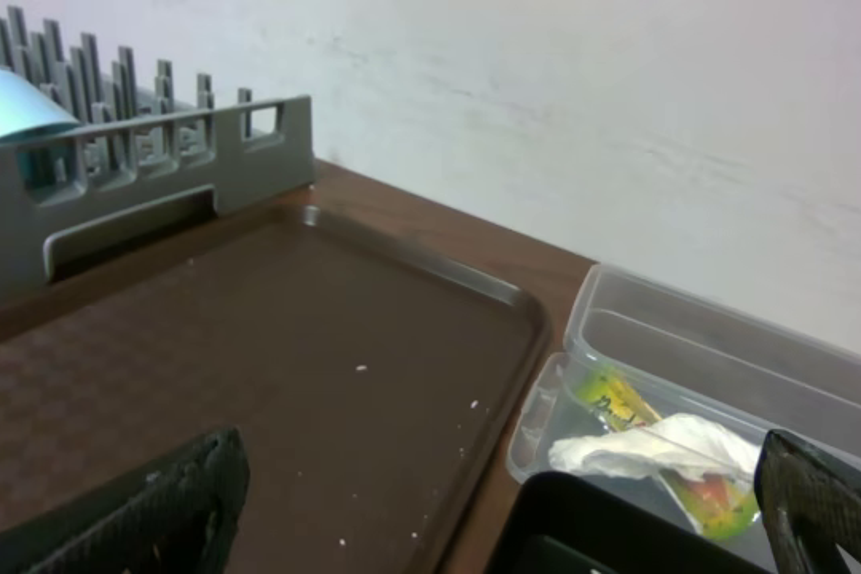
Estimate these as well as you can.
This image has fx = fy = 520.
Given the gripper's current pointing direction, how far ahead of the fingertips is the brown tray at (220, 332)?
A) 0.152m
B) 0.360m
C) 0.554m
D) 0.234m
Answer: D
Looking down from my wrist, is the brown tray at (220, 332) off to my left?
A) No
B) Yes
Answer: B
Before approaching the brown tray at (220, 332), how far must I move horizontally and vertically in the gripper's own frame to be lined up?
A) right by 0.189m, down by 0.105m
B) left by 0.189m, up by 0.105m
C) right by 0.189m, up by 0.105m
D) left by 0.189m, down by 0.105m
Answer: D
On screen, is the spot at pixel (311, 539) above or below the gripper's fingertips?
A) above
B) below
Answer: B
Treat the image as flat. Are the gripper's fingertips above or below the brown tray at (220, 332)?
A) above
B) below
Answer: B
